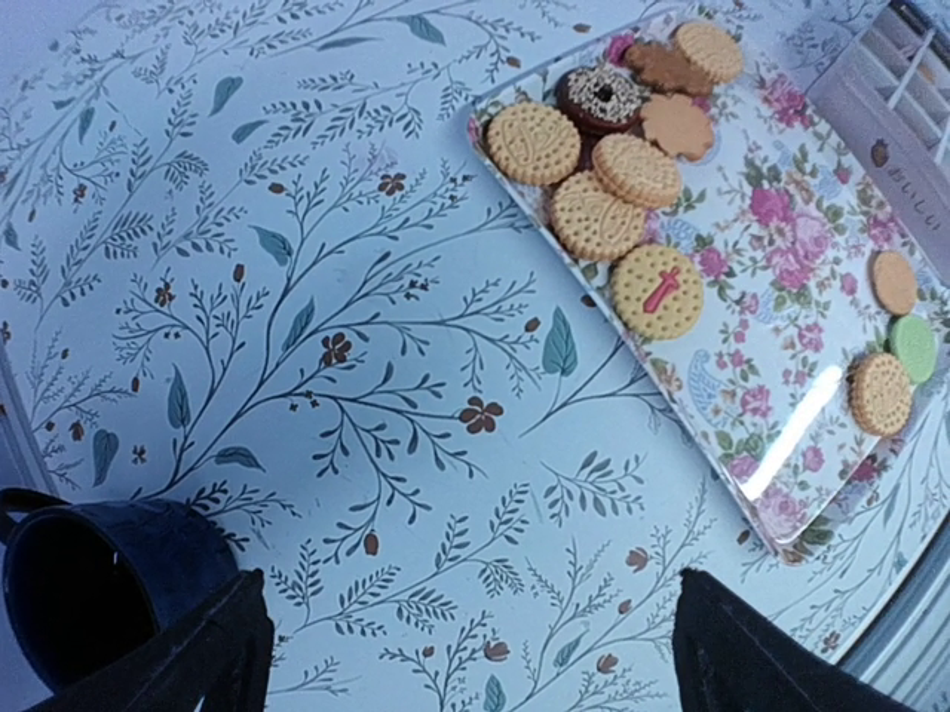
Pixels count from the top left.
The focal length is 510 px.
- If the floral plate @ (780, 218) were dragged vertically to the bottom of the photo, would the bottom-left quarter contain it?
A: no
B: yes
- A
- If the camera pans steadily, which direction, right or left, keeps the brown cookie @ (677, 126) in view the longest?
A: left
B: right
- B
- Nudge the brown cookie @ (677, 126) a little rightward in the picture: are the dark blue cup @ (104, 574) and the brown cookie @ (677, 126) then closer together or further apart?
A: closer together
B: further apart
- B
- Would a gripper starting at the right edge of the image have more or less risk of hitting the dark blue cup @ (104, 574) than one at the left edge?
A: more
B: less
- B
